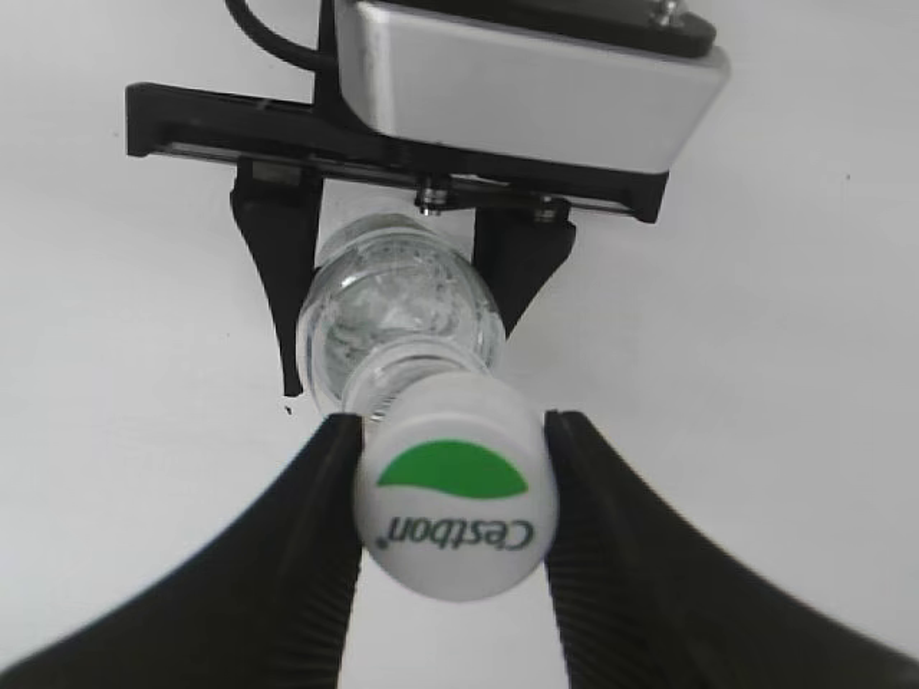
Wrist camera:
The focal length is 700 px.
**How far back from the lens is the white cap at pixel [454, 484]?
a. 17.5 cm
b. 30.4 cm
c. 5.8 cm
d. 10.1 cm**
d

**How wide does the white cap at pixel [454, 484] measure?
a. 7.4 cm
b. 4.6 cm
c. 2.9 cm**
c

